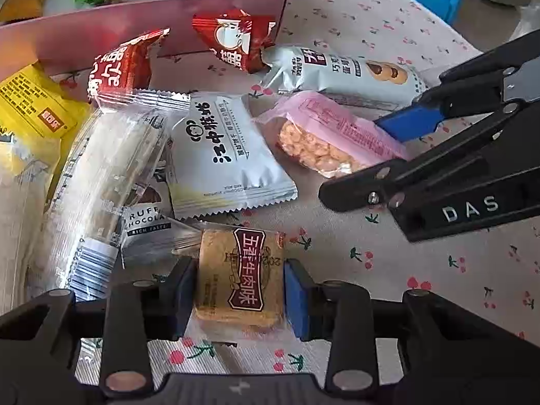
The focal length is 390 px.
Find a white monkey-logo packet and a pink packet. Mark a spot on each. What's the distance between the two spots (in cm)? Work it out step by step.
White monkey-logo packet: at (226, 159), depth ≈ 19.0 cm
Pink packet: at (319, 138), depth ≈ 19.3 cm
Gap across the image ≈ 4.9 cm
Depth gap = 19.3 - 19.0 = 0.3 cm
Total distance = √(gap across the image² + depth gap²) = √(4.9² + 0.3²) = 4.9 cm
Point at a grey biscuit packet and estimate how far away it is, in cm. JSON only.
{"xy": [345, 74], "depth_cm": 23.5}
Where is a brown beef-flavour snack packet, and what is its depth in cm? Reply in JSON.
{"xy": [239, 280], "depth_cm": 14.2}
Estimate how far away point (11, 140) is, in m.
0.151
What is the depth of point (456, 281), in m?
0.180
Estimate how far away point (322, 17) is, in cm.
33.2
